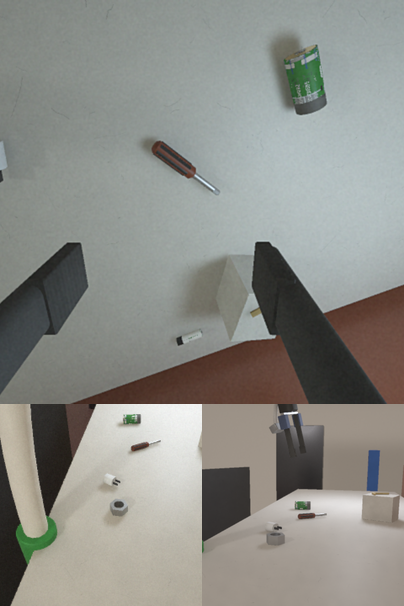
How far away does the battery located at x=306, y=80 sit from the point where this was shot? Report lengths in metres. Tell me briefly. 0.249m from the camera.
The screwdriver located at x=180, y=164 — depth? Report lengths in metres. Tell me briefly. Roughly 0.273m from the viewpoint.
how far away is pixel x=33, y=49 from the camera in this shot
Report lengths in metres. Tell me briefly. 0.208m.
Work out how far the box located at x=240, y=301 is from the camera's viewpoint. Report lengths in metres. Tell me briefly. It's about 0.330m away.
